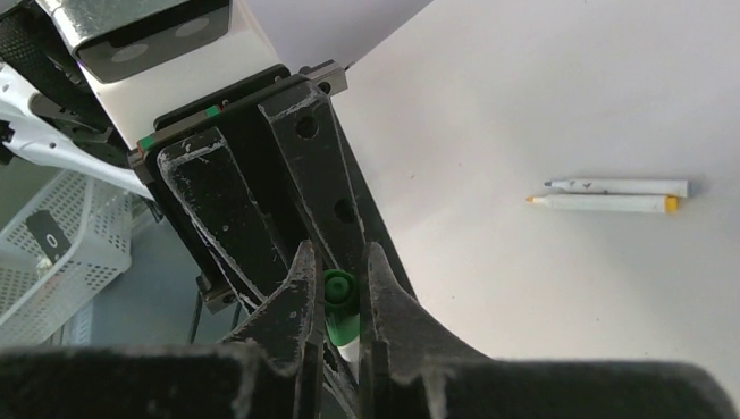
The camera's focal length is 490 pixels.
Between point (x=161, y=337) and point (x=477, y=72), how far is it?
A. 4.9 inches
B. 2.5 inches
C. 9.9 inches
D. 20.0 inches
D
Between point (x=607, y=90) and point (x=479, y=74), how far is it?
A. 5.1 inches
B. 8.8 inches
A
Between point (x=179, y=203) and point (x=139, y=94), how far is it?
A. 2.9 inches
B. 0.8 inches
C. 1.5 inches
D. 5.6 inches
C
State how much farther from the camera point (x=161, y=337) is than point (x=179, y=203).
A. 10.9 inches
B. 18.7 inches
B
